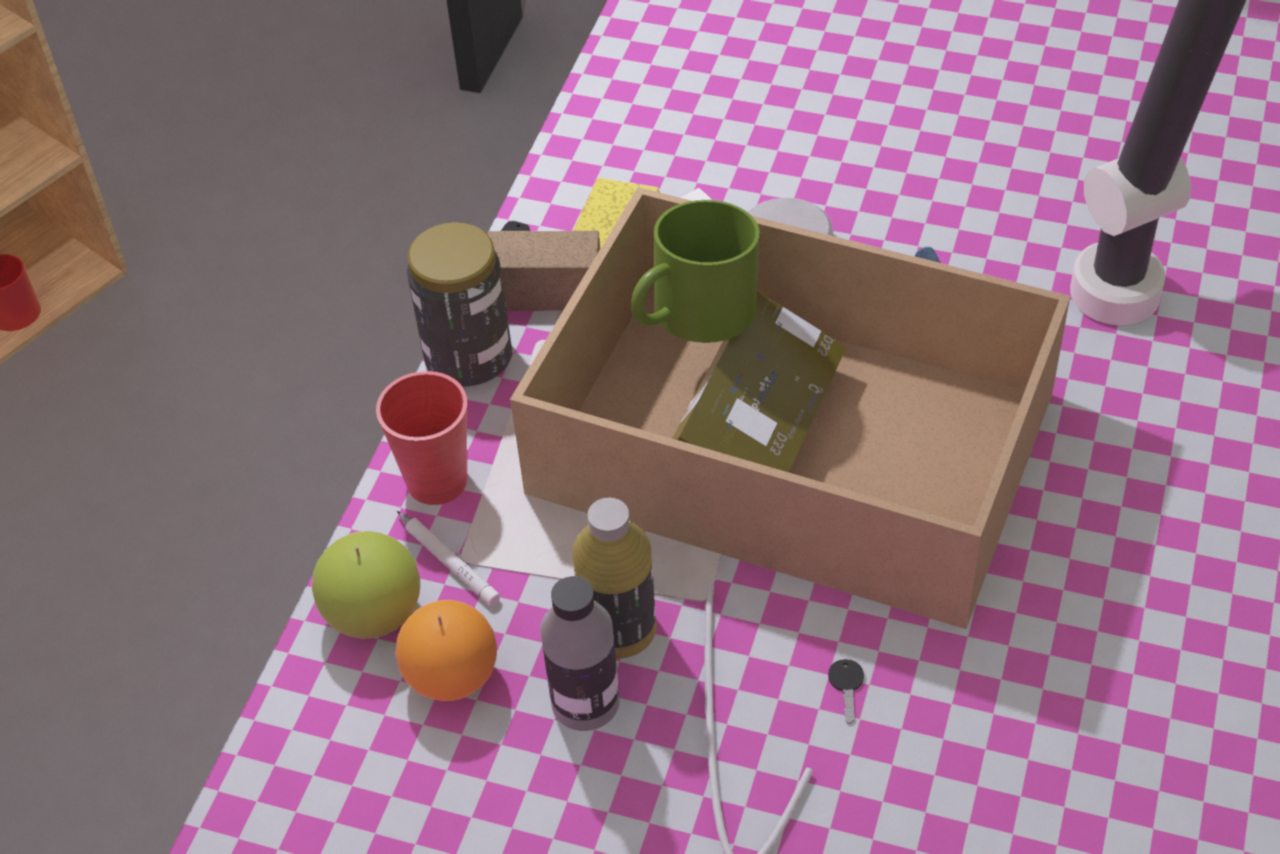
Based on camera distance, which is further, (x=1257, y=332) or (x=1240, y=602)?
(x=1257, y=332)

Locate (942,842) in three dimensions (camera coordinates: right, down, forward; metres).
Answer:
(0.217, 0.298, 1.358)

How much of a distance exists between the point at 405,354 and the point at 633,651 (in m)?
1.511

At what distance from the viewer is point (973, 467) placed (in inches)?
61.87

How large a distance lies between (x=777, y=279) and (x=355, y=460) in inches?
49.81

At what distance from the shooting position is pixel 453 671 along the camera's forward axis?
55.35 inches

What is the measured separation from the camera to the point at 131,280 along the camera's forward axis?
3040 millimetres

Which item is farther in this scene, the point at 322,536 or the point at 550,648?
the point at 322,536

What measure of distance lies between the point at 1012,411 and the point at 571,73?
61.2 centimetres

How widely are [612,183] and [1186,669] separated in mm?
692

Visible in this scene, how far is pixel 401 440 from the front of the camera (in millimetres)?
1501

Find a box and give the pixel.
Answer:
(763,389)

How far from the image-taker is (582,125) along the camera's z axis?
1.879 metres

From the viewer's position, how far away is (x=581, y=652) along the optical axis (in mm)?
1353

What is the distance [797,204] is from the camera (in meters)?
1.741

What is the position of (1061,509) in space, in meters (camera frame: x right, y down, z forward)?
(0.344, 0.067, 1.545)

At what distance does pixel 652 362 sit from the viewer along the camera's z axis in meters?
1.664

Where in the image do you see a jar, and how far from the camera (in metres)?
(459, 303), 1.575 metres

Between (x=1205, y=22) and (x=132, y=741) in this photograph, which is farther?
(x=132, y=741)
